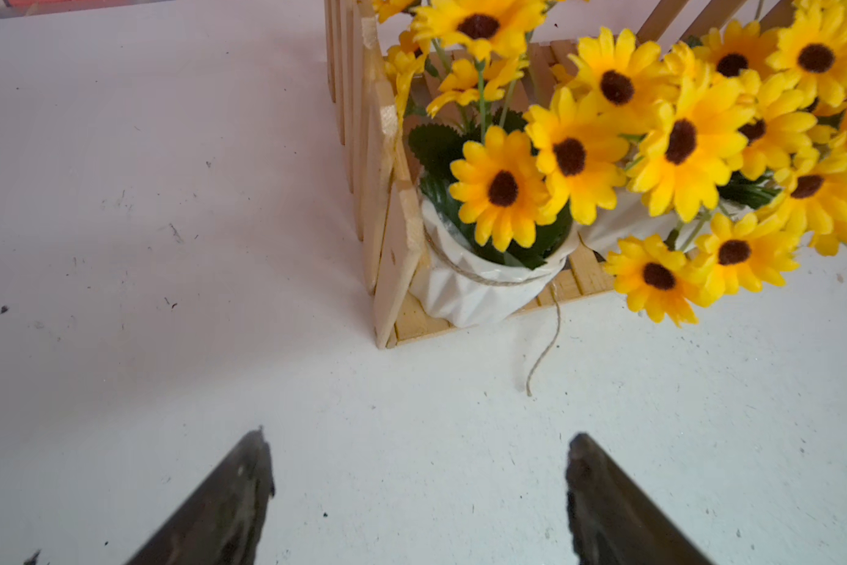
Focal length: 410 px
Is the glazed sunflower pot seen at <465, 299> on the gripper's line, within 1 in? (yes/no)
No.
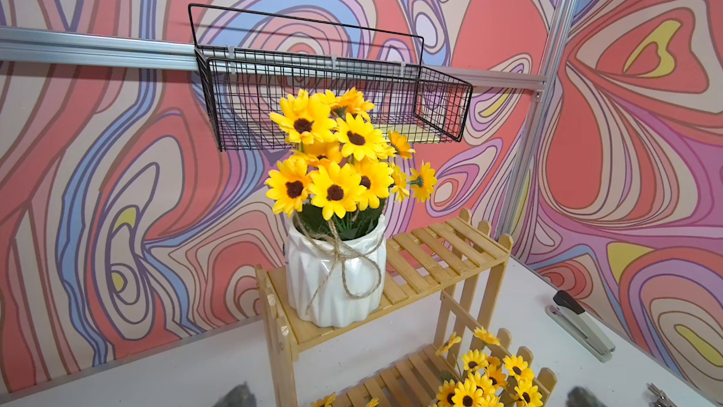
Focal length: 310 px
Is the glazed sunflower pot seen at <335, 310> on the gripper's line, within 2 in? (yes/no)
No.
